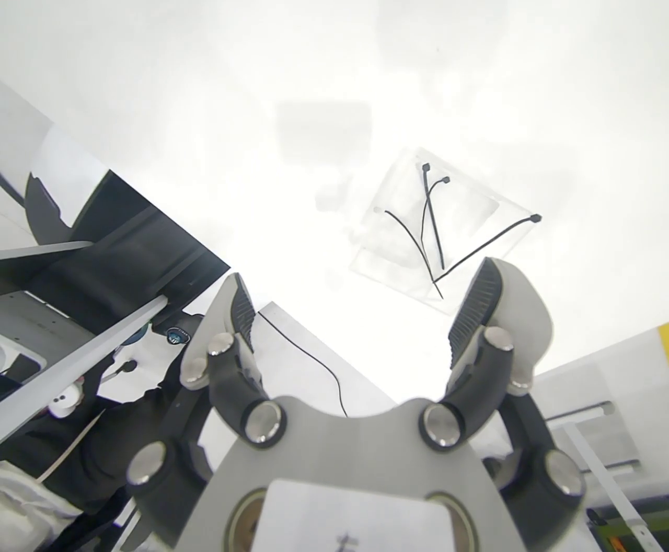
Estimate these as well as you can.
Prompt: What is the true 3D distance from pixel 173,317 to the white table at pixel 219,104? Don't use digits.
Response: seven hundred seventeen millimetres

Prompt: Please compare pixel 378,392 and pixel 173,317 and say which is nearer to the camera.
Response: pixel 173,317

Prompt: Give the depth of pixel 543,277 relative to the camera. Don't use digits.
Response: two hundred thirteen millimetres

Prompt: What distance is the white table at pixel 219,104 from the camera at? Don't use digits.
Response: one hundred sixty-four millimetres

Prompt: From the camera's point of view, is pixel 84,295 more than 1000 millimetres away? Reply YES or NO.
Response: NO

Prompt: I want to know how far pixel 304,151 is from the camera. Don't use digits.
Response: one hundred seventy-five millimetres

